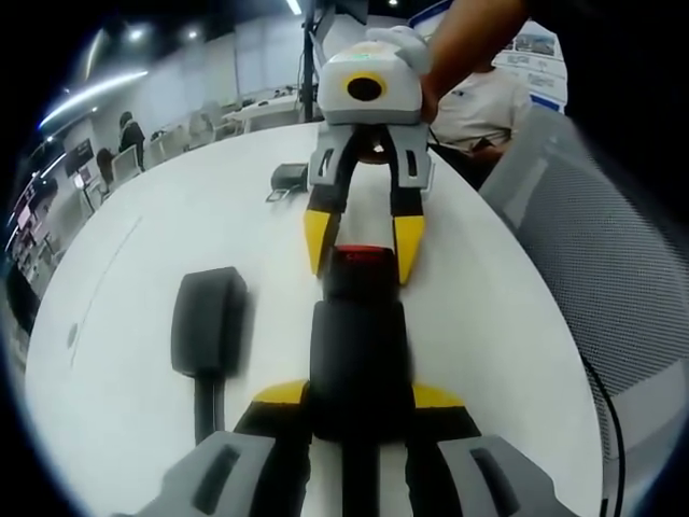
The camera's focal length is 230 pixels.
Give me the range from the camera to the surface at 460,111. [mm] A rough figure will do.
728 mm
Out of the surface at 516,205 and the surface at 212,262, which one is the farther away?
the surface at 516,205
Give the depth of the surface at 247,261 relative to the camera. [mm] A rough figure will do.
189 mm
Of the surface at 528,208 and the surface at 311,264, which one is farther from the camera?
the surface at 528,208
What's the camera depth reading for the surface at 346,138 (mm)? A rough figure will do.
165 mm
